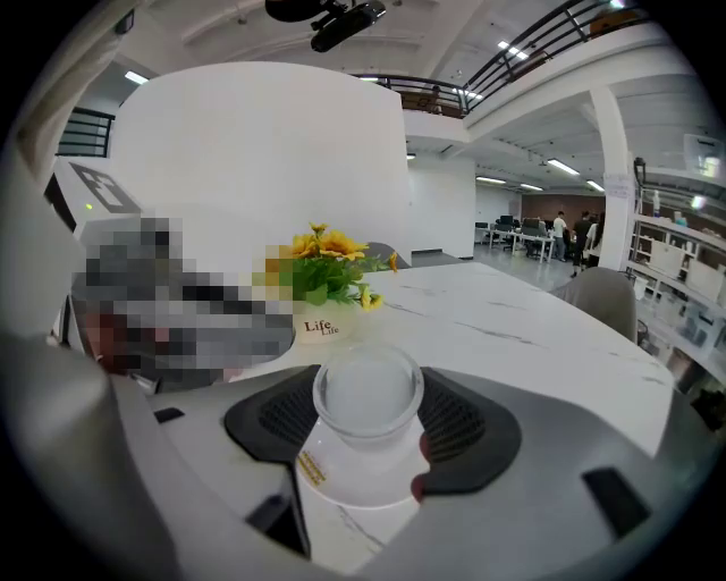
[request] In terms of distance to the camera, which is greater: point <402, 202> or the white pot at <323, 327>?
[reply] point <402, 202>
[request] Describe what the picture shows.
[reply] A gripper holds a clear round container over a white marble-patterned table with a pot of yellow flowers, in a large open office or lab with people in the background.
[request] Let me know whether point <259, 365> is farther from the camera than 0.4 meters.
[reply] nope
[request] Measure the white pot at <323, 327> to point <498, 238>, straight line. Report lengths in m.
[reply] 6.89 meters
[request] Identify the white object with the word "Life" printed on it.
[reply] It is a flower pot holding yellow flowers.
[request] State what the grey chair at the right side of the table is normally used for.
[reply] Sitting on
